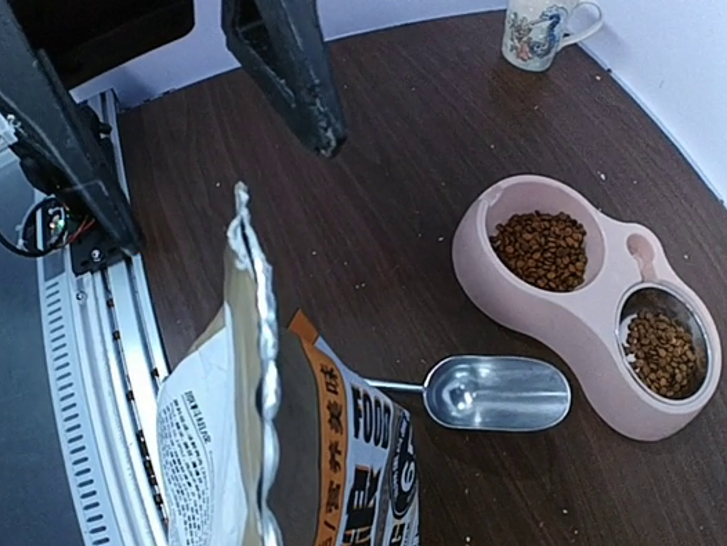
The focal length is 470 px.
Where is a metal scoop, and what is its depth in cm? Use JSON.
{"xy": [495, 394], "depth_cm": 34.7}
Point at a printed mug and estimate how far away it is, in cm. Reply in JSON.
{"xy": [539, 31], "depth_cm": 47.5}
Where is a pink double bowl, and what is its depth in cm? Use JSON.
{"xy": [557, 325], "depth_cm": 37.3}
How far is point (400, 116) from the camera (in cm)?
51.7
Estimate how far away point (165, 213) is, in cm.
48.7
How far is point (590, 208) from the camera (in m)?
0.39
